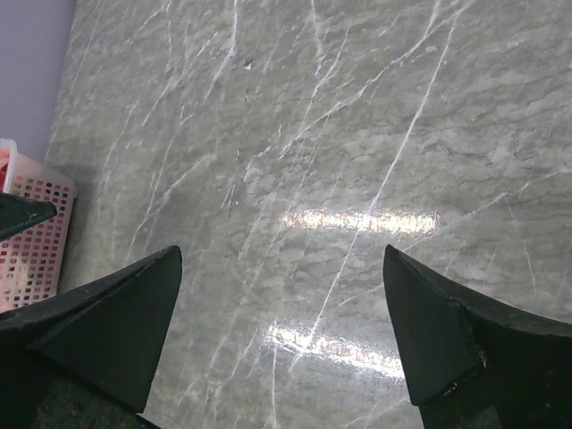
What's the depth to the spot at [374, 69]?
31.3 cm
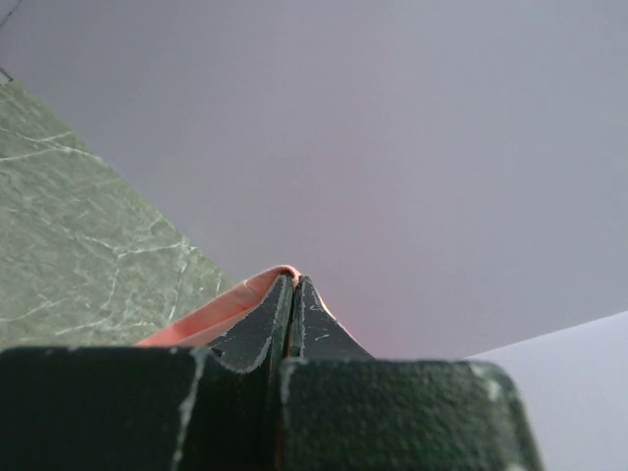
What's the depth to the spot at [588, 126]?
62.7 cm
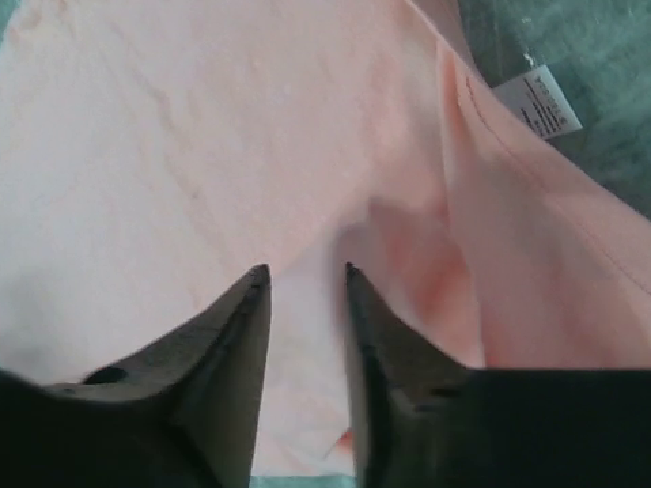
What's the depth to the spot at [302, 350]?
29.1 cm
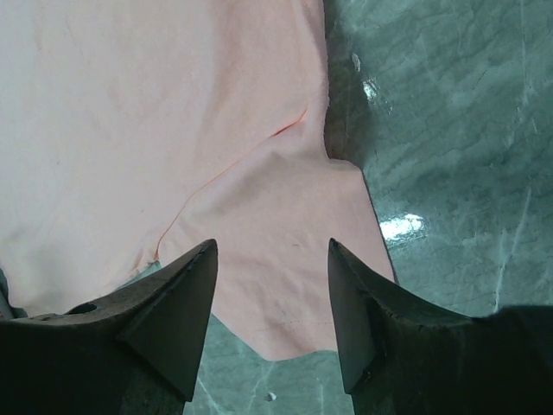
What's the depth to the spot at [203, 360]?
32.3 cm
